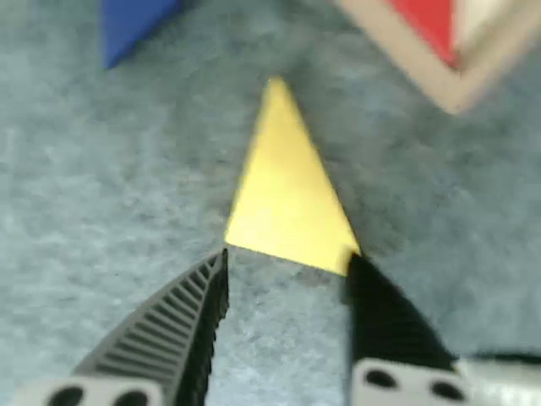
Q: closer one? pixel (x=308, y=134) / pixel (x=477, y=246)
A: pixel (x=308, y=134)
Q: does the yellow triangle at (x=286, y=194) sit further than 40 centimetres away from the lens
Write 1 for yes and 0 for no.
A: 0
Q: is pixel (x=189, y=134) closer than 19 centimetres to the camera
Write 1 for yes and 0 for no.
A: 1
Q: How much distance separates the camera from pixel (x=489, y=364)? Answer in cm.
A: 20.3 centimetres
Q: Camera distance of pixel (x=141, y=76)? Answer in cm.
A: 14.0 centimetres
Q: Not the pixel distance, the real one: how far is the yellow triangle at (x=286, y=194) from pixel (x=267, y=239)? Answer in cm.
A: 2.3 centimetres
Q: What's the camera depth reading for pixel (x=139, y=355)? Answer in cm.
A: 8.2 centimetres
